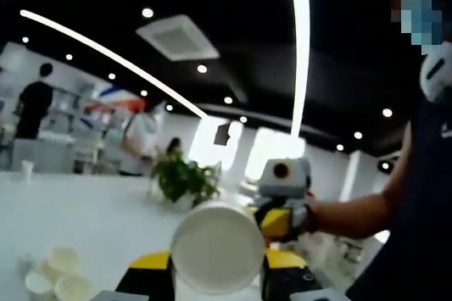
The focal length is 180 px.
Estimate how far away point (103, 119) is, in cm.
448.7
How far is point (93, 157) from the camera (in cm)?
251.6
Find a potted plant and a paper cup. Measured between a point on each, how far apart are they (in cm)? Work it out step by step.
Potted plant: at (180, 179), depth ≈ 86.5 cm
Paper cup: at (217, 250), depth ≈ 9.1 cm
Difference across the image ≈ 15.8 cm
Depth difference = 86.5 - 9.1 = 77.4 cm
Distance = sqrt(difference across the image^2 + depth difference^2) = sqrt(15.8^2 + 77.4^2) = 79.0 cm
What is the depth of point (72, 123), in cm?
362.4
